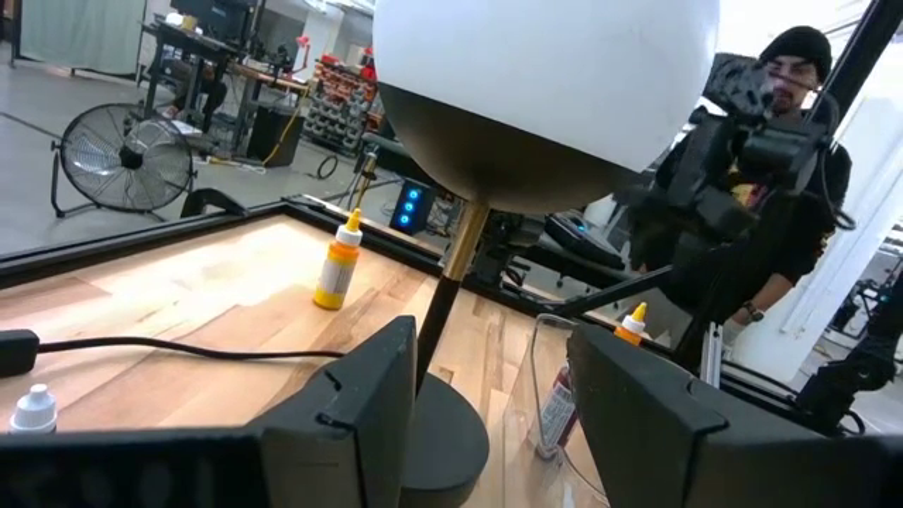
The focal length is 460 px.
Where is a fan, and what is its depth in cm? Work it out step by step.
Pixel: (123, 153)
Edges: (121, 104), (123, 210)
Size in the image = sqrt((123 - 121)^2 + (210 - 104)^2) = 106 px
True size ≈ 47.3 cm
Depth = focal length * true size / size in the image = 460 * 47.3 / 106 = 205.3 cm
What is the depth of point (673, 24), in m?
0.235
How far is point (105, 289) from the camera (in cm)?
44.4
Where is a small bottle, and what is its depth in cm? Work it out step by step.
Pixel: (343, 253)
Edges: (326, 308), (357, 208)
Size in the image = sqrt((357 - 326)^2 + (308 - 208)^2) = 105 px
True size ≈ 13.2 cm
Depth = focal length * true size / size in the image = 460 * 13.2 / 105 = 57.8 cm
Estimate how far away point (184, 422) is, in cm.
33.1
